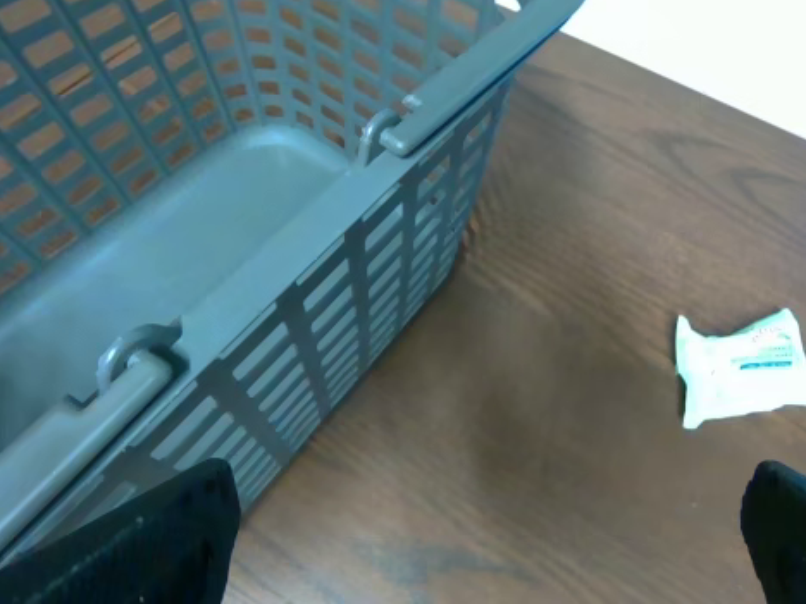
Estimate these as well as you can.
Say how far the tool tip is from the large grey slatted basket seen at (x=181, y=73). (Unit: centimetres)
44.3 centimetres
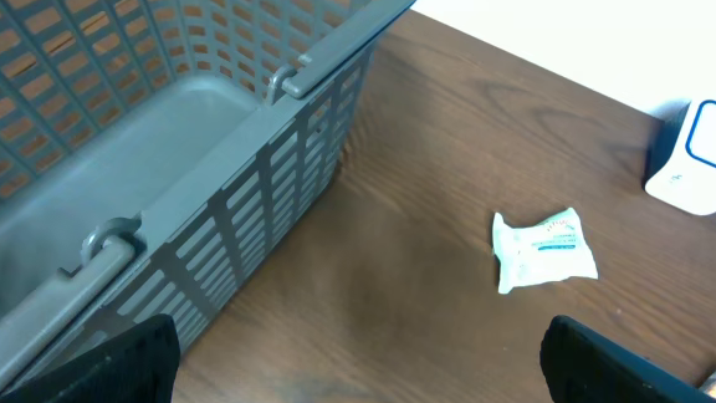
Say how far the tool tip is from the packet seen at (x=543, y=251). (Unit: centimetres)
39.4 centimetres
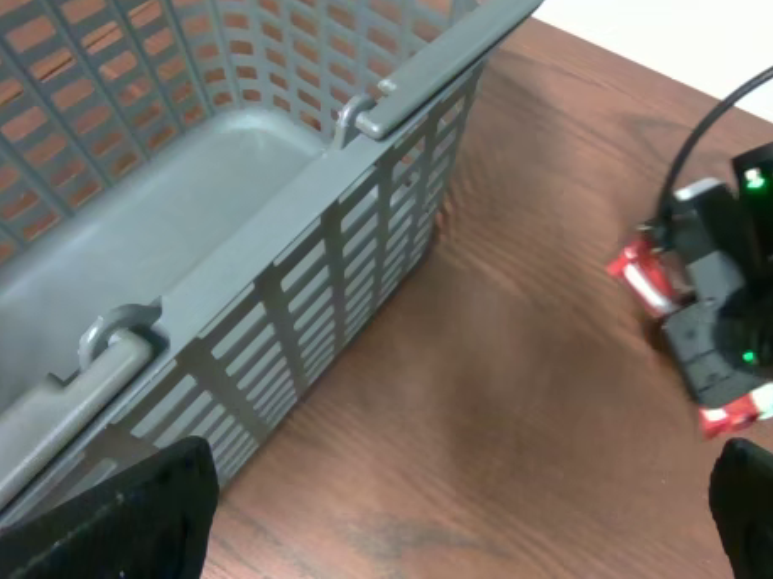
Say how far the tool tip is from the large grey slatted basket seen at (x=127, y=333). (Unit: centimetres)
9.8 centimetres
